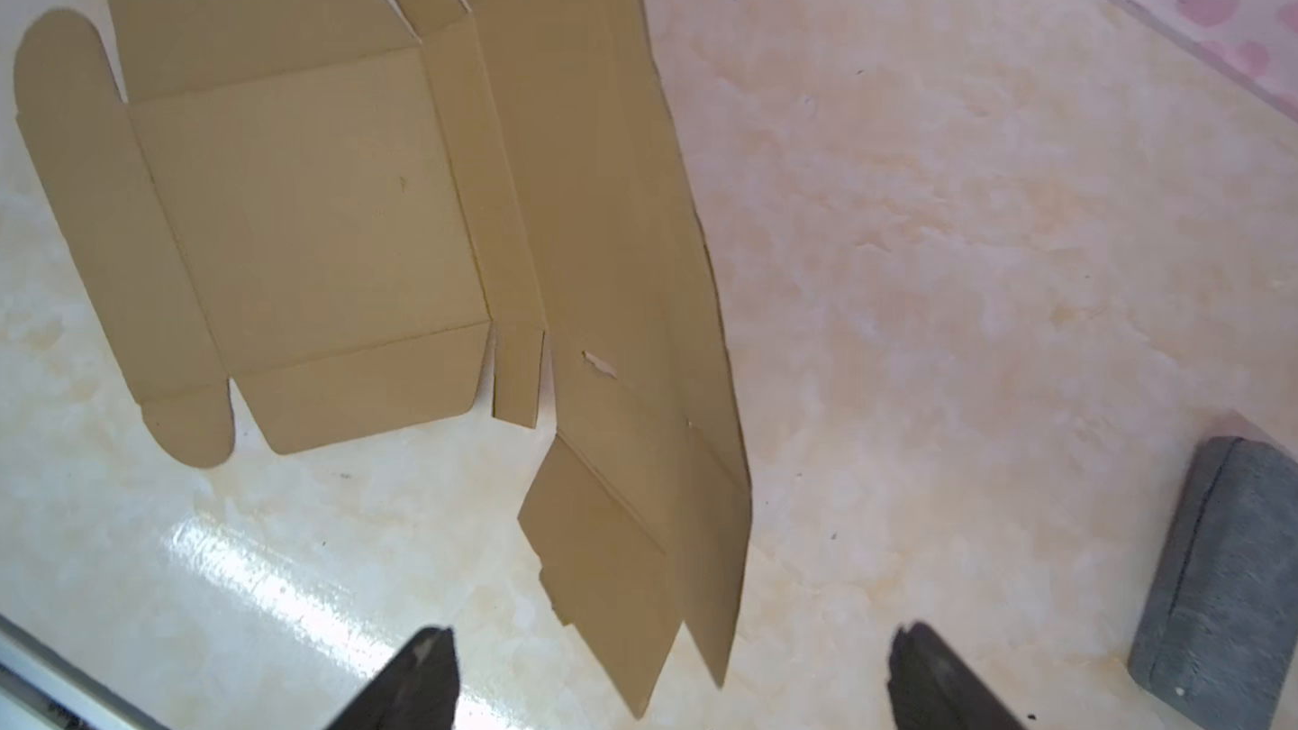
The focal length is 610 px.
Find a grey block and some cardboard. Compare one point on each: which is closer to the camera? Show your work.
Grey block: at (1242, 555), depth ≈ 35.8 cm
Cardboard: at (359, 191), depth ≈ 31.5 cm
Depths: 31.5 < 35.8
Closer to the camera: cardboard
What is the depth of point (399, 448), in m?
0.35
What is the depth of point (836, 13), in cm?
44.3
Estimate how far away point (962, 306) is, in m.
0.41
